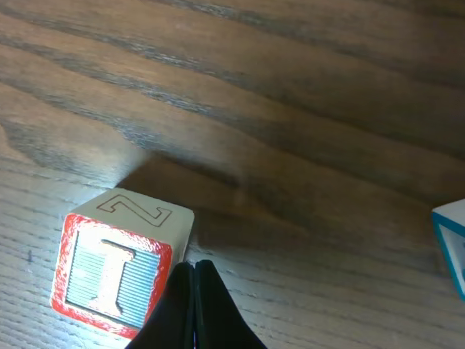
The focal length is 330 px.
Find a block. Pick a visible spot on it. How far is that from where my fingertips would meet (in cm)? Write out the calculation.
Where the fingertips would meet: pixel (189, 286), depth ~ 9.5 cm
Block: pixel (127, 230), depth ~ 8.2 cm
Ahead = object depth - fingertip depth = 8.2 - 9.5 = -1.3 cm
Right of the fingertips ~ -1.6 cm
Down from the fingertips ~ -1.9 cm
Total distance = sqrt(ahead**2 + right**2 + down**2) = sqrt((-1.3)**2 + (-1.6)**2 + (-1.9)**2) = 2.8 cm
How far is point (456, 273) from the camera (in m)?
0.092
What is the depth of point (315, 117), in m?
0.097
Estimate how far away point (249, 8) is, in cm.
9.6
